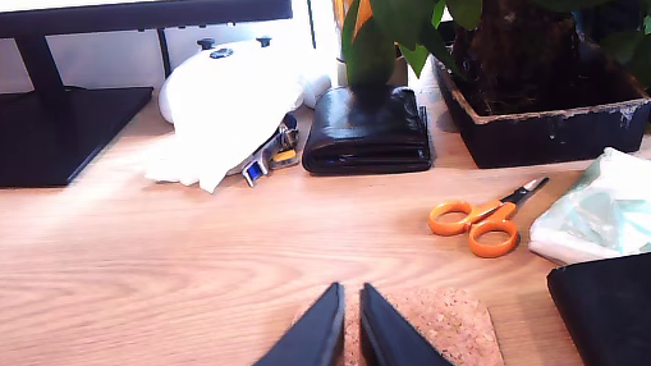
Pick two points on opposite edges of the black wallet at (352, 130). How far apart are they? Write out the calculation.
Physical size ≈ 9.0 cm
Endpoints: (310, 132), (429, 127)
Size in pixels = √((429 − 310)² + (132 − 127)²) = 119 px
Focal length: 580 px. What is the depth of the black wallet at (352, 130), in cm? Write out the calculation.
Depth = focal length × physical size / size in pixels = 580 × 9.0 / 119 = 43.9 cm
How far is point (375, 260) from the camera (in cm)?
33.8
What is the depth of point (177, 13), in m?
0.412
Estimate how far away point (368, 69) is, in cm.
49.5
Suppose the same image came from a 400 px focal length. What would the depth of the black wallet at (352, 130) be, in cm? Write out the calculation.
Depth = focal length × physical size / size in pixels = 400 × 9.0 / 119 = 30.3 cm
